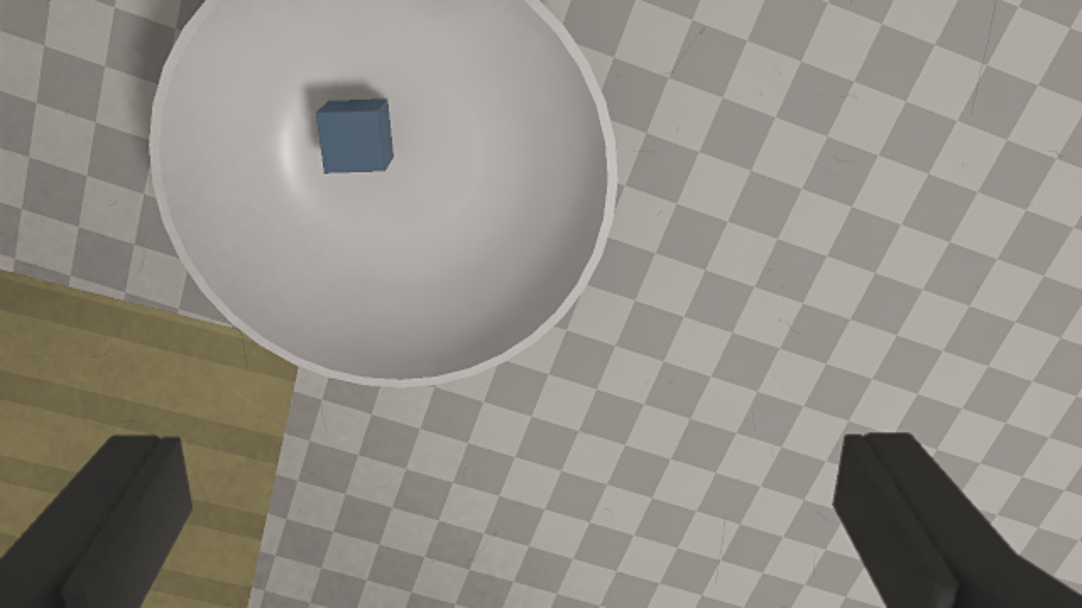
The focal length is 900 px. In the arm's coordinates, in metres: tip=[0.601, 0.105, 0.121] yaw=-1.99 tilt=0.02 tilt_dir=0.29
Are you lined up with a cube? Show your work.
Cube: at (355, 135)
Spot straight below the gripper: (525, 135)
Error right in the picture ~ -0.054 m
Error up in the picture ~ 0.003 m
Picture right, in the arm's axes = (cos(yaw), sin(yaw)) = (cos(-1.99), sin(-1.99)) = (-0.407, -0.913)
Picture up, in the arm's axes = (-sin(yaw), cos(yaw)) = (0.913, -0.407)
Move = error right * picture right + error up * picture up = -0.054 * (-0.407, -0.913) + 0.003 * (0.913, -0.407) = (0.025, 0.048) m
Goal = tip + move = (0.601, 0.105) + (0.025, 0.048) = (0.626, 0.153) m
Length of the move = sqrt(0.025**2 + 0.048**2) = 0.054 m
Lined up (within 0.02 m)? 0.054 >= 0.02, so no
